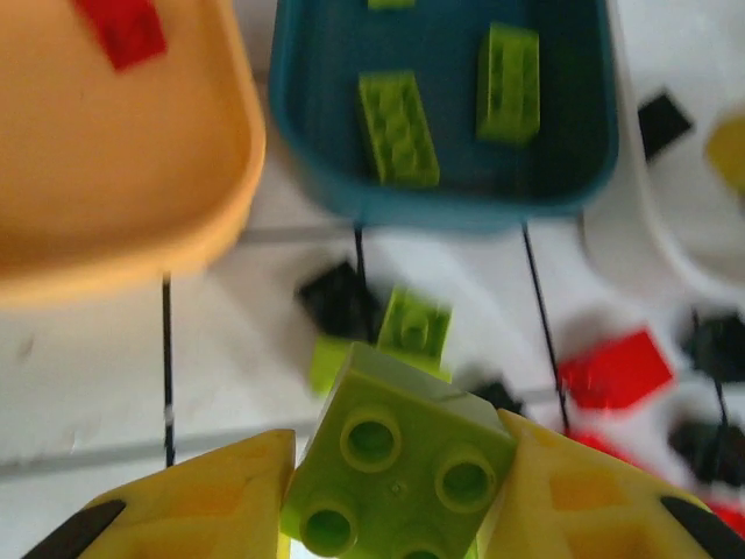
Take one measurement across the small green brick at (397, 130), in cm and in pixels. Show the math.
Real size ≈ 3.4 cm
Edge pixels: (366, 139), (426, 123)
Size in the image = √((426 - 366)² + (139 - 123)²) = 62 px
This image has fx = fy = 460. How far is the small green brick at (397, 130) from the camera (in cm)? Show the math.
Depth = focal length · real size / size in the image = 460 · 3.4 / 62 = 25.2 cm
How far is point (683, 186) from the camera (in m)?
0.296
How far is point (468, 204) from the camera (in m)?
0.193
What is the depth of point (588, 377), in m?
0.227
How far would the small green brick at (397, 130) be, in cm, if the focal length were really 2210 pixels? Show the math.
Depth = focal length · real size / size in the image = 2210 · 3.4 / 62 = 121.2 cm
